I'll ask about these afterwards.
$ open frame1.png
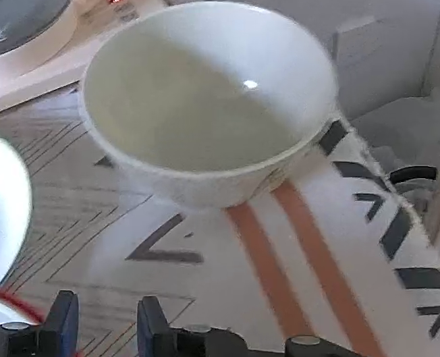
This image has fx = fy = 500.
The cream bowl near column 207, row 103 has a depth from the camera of 0.36 m.
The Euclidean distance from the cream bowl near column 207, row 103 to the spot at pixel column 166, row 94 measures 0.03 m.
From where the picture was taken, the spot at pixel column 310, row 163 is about 0.33 m away.
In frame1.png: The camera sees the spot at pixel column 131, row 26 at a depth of 0.32 m.
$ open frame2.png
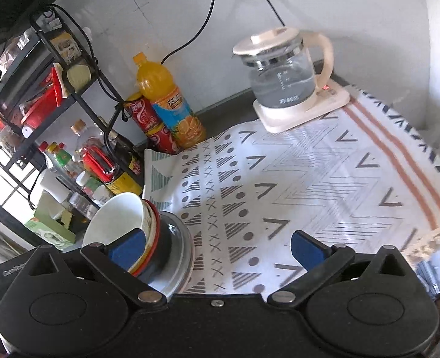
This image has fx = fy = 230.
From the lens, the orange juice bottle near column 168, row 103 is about 0.50 m away.
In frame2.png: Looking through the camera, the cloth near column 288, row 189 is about 0.39 m away.
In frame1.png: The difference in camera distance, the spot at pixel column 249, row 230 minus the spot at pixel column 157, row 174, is 0.06 m.
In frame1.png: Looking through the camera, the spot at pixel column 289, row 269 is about 0.29 m away.
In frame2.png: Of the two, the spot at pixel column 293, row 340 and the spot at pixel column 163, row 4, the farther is the spot at pixel column 163, row 4.
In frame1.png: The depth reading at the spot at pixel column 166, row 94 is 0.35 m.
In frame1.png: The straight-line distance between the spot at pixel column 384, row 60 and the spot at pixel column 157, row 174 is 0.77 m.
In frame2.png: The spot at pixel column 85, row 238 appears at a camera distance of 0.34 m.
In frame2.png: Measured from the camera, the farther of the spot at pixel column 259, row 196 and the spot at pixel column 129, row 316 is the spot at pixel column 259, row 196.
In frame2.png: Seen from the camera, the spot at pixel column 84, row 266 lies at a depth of 0.07 m.
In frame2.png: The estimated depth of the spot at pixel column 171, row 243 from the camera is 0.35 m.
